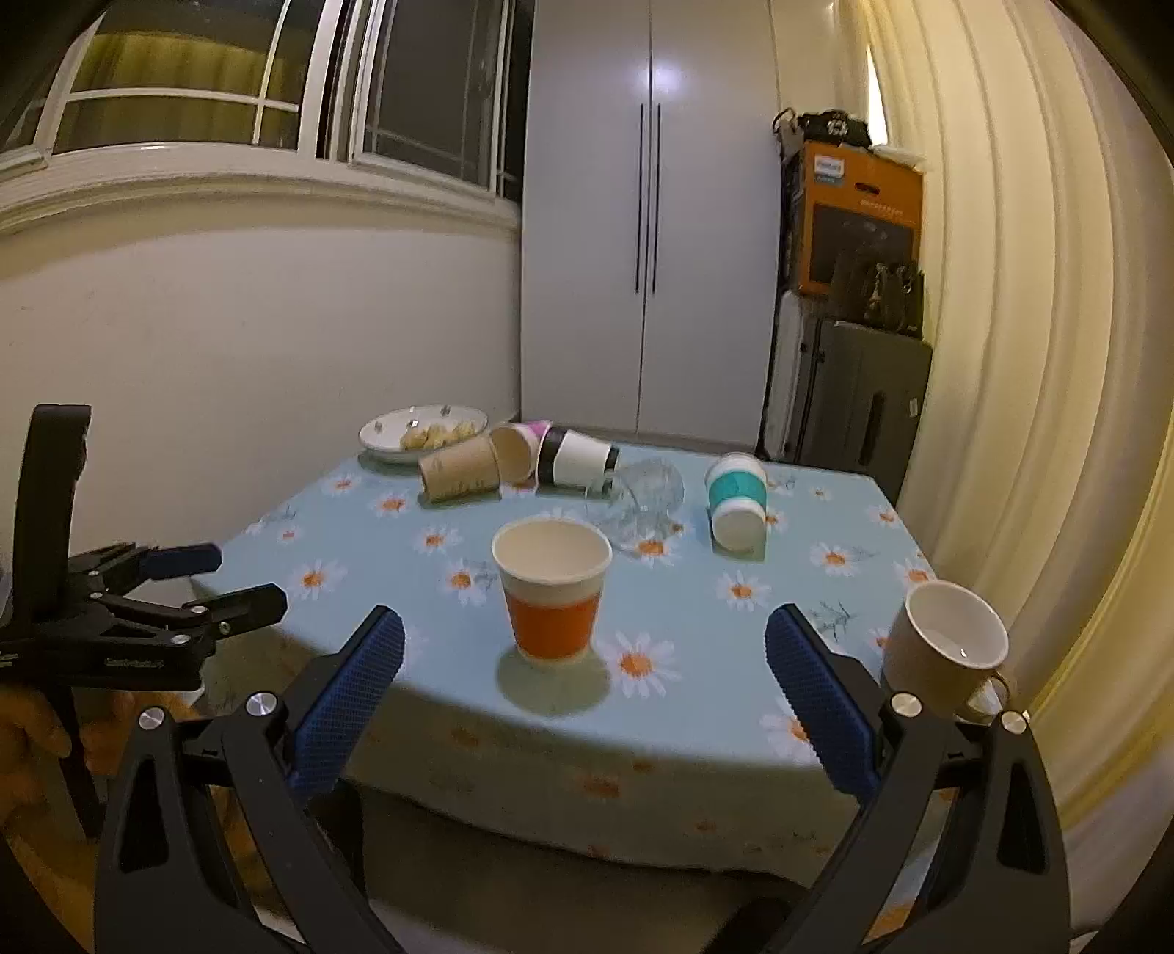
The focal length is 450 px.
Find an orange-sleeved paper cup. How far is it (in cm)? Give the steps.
Position in the image: (552, 561)
Edges: (542, 516), (580, 657)
Apparent size = sqrt((580 - 542)^2 + (657 - 516)^2) = 146 px
True size ≈ 10.3 cm
Depth = focal length * true size / apparent size = 450 * 10.3 / 146 = 31.7 cm
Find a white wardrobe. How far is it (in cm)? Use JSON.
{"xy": [650, 203], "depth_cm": 144.2}
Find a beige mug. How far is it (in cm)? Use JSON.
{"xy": [939, 674], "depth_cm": 20.9}
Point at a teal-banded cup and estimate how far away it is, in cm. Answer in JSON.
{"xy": [735, 481], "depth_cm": 45.2}
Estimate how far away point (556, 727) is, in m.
0.259
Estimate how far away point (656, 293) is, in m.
1.597
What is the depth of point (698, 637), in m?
0.335
